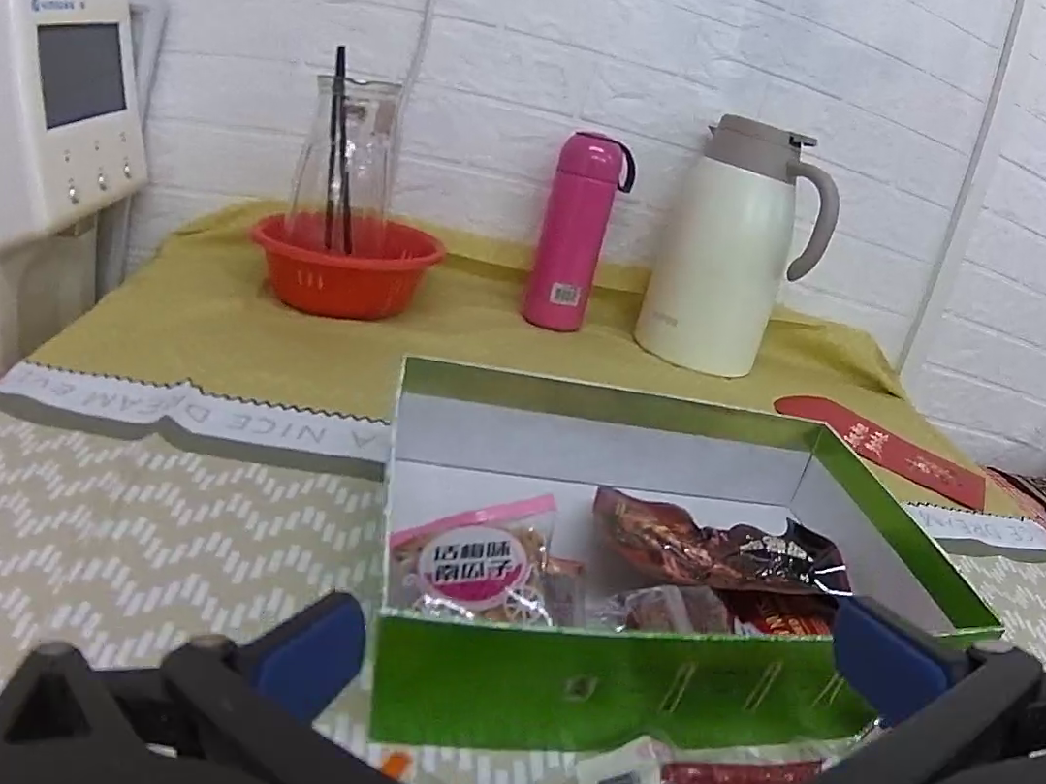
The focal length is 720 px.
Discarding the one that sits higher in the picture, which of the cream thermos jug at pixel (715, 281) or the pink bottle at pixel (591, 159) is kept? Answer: The cream thermos jug.
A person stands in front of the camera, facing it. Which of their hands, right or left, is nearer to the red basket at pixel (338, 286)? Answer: Right.
